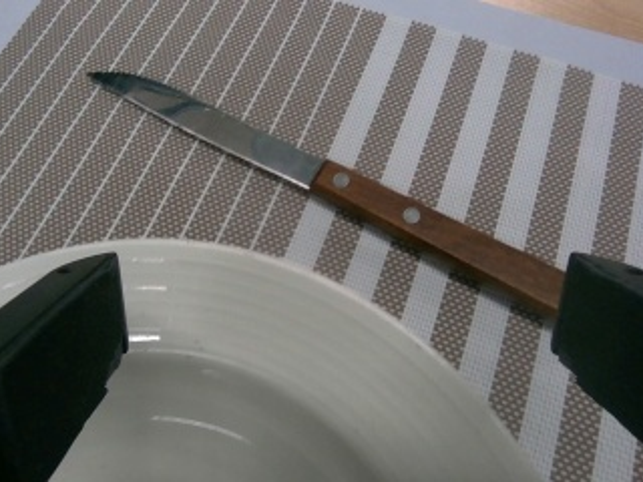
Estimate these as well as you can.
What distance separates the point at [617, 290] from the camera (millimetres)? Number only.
78

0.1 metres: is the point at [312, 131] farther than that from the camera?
yes

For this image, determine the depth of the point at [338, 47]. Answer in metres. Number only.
0.189

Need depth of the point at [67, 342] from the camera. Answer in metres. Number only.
0.067

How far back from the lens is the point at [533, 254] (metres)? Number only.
0.159

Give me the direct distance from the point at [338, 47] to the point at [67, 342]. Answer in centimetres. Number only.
16.5

